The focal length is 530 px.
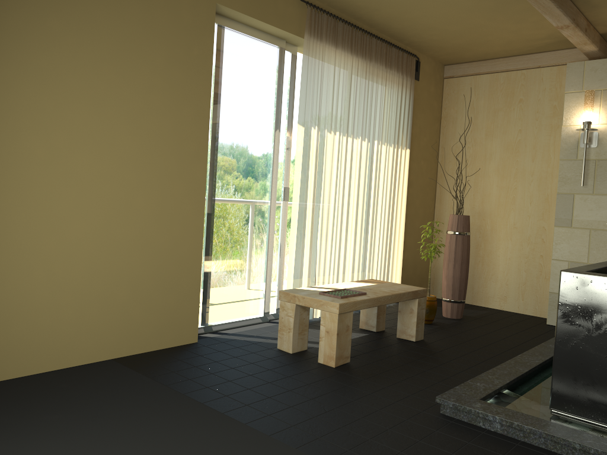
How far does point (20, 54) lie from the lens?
105 inches

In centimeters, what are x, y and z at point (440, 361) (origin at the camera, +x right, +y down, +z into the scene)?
(92, 95, 353)

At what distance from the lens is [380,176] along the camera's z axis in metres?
5.09

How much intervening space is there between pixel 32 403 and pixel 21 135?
1.32 meters

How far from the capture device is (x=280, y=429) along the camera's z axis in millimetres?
2324

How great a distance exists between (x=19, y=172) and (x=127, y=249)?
0.75 m

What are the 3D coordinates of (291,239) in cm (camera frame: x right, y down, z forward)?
(-9, 16, 421)

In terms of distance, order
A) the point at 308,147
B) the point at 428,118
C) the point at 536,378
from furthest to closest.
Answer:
the point at 428,118, the point at 308,147, the point at 536,378

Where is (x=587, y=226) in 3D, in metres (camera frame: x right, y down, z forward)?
(2.54, 0.06, 4.70)

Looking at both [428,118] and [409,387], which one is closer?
[409,387]

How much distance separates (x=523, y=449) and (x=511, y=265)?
345 cm

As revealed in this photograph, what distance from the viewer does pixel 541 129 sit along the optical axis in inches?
208

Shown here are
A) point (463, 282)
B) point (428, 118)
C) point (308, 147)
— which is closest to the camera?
point (308, 147)

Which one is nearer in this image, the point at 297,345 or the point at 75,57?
the point at 75,57

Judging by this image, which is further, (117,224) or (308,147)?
(308,147)

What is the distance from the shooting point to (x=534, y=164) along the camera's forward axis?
17.5 ft

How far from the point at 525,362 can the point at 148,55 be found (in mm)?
3026

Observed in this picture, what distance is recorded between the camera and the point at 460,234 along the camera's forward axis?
489cm

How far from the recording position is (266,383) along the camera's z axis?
9.52 ft

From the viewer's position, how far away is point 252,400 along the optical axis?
104 inches

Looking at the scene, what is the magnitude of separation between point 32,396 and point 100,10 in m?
2.07

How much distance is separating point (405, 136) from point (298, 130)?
1.65 meters

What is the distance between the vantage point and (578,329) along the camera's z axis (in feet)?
8.40
